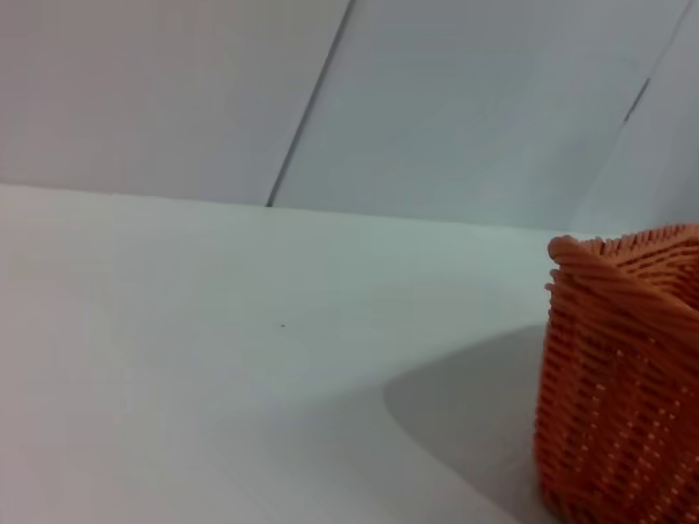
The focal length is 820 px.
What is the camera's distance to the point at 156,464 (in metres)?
0.270

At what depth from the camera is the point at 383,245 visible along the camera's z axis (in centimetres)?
54.5

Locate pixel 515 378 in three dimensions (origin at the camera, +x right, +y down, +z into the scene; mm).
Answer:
(91, 64, 449)

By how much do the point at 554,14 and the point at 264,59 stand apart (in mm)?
229

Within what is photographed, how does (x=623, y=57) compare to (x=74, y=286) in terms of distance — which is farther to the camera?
(x=623, y=57)

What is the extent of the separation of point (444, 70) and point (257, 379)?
0.897 feet

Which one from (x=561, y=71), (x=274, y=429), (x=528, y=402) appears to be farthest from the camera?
(x=561, y=71)

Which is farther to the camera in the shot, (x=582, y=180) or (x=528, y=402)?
(x=582, y=180)

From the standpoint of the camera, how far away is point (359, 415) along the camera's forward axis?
347 millimetres

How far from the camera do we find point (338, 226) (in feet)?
1.781

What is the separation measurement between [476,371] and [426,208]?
0.674ft

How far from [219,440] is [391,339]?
153 millimetres

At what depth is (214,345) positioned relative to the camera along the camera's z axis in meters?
0.351

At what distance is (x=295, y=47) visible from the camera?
0.447 meters

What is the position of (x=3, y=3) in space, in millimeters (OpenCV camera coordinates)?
(-144, -108, 346)

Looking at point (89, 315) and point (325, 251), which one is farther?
point (325, 251)

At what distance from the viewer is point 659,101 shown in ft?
2.341

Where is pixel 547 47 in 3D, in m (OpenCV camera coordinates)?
(0.139, -0.151, 0.577)

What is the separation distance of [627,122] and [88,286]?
51.1 centimetres

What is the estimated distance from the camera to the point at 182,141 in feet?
1.452

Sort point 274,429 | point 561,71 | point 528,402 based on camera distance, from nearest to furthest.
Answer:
point 274,429, point 528,402, point 561,71

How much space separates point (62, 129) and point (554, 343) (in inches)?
9.84

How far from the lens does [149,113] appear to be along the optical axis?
42.0cm
